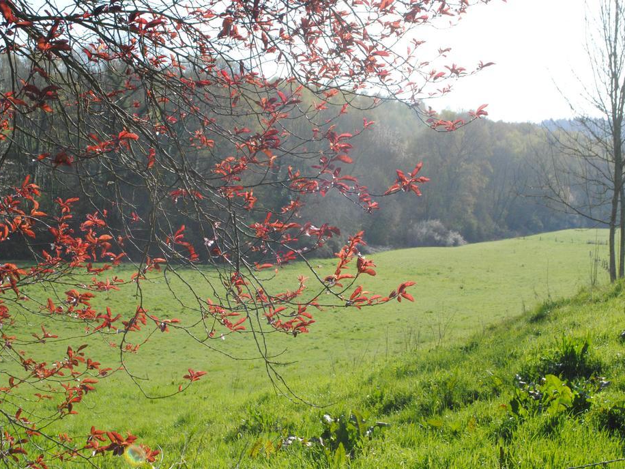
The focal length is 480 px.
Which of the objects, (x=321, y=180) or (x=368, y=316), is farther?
(x=368, y=316)

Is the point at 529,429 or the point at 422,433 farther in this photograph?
the point at 422,433

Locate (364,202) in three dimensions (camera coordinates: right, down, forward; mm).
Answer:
(385, -237, 3572)

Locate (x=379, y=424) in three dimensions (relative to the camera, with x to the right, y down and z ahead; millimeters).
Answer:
(615, 1742, 4440)

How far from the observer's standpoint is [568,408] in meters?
3.58

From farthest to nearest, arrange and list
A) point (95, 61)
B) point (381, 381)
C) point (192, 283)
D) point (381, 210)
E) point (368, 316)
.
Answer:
point (381, 210), point (192, 283), point (368, 316), point (381, 381), point (95, 61)

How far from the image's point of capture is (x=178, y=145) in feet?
9.04

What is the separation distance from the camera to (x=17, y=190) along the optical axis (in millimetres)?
3712

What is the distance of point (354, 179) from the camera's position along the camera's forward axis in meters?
3.19

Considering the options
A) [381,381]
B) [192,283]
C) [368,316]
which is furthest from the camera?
[192,283]

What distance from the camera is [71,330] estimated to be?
15848 millimetres

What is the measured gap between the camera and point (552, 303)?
29.3ft

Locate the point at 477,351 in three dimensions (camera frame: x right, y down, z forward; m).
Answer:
(2.20, 1.57, 6.49)

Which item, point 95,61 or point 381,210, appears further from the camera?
point 381,210

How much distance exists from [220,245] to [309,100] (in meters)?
28.3

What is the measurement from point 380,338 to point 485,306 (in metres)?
5.96

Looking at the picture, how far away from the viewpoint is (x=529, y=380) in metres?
4.45

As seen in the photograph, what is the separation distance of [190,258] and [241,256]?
376mm

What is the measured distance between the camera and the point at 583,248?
31756 mm

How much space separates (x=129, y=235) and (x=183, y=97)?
3.34ft

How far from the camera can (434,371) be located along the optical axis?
229 inches

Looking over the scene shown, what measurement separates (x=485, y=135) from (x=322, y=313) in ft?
150

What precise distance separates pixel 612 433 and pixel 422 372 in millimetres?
2925
